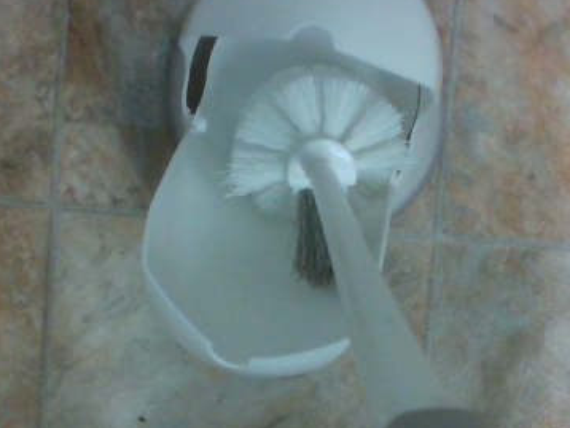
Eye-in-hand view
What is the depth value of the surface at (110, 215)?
48.7 centimeters
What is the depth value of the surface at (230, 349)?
32.8 centimeters
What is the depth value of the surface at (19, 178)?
48.5 centimeters
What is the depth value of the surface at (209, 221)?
37.2 centimeters
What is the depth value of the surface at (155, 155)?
48.5 centimeters
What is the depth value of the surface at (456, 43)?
47.9 centimeters
